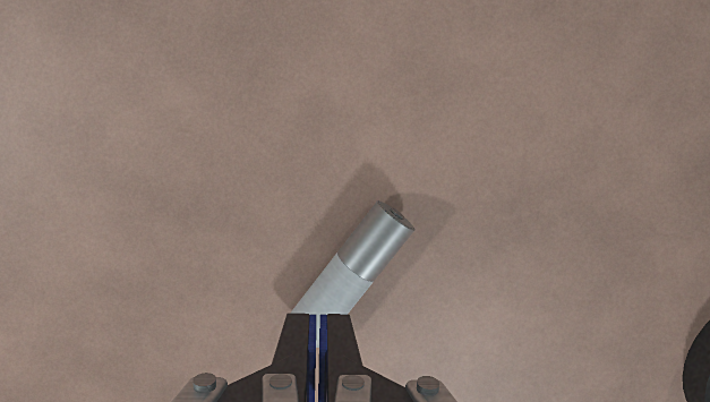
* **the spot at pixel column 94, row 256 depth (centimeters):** 25.3
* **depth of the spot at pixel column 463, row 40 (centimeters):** 24.1
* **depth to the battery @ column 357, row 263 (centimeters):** 24.5
